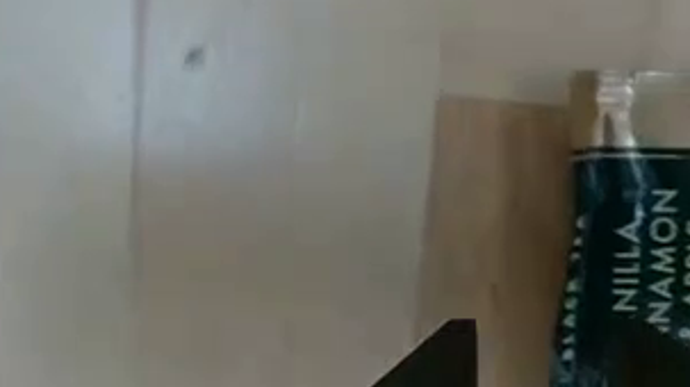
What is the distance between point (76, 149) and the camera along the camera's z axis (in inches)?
4.50

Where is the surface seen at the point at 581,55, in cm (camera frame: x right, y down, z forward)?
(3.5, -2.1, 10.6)

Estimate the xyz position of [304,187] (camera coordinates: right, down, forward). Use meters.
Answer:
(-0.006, -0.001, 0.113)

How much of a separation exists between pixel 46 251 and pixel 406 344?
55 mm

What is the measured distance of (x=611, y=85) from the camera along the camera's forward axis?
4.20 inches

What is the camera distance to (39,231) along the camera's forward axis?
0.12 meters

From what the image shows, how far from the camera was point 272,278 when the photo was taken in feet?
0.38

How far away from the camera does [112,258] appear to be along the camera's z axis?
117 millimetres

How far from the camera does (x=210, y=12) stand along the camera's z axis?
4.31 inches

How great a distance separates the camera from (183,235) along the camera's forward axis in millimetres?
115

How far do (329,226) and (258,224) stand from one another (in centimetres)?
1.0

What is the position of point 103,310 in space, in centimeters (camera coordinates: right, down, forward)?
(-3.5, 1.8, 11.8)

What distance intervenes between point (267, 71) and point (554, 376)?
0.06 metres

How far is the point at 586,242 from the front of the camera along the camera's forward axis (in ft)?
0.35

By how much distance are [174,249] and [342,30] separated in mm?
41

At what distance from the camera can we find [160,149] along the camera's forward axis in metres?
0.11
